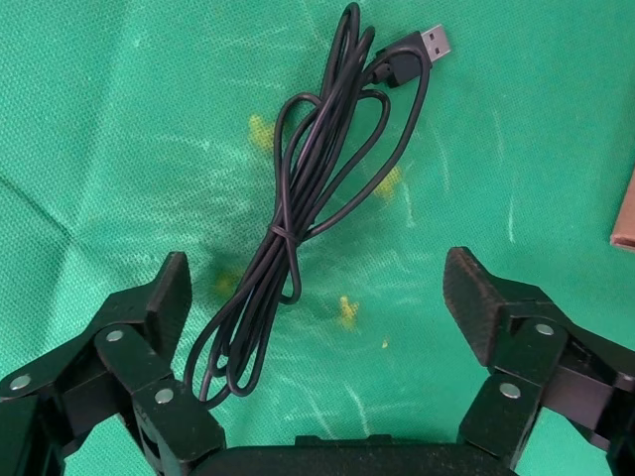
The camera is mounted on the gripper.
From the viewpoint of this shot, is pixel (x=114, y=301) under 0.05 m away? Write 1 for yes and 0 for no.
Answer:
0
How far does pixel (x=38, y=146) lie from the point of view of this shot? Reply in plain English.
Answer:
0.136 m.
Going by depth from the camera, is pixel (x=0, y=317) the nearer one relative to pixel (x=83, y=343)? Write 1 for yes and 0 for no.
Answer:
0
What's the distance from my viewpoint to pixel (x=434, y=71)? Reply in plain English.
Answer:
That's 0.181 m.
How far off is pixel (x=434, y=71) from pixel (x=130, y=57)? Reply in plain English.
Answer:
The distance is about 0.117 m.
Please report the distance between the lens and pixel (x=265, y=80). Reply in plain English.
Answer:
0.158 m or so.
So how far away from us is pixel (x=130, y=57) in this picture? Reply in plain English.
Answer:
0.141 m, roughly.
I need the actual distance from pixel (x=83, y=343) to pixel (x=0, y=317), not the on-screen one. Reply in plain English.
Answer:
Approximately 0.070 m.
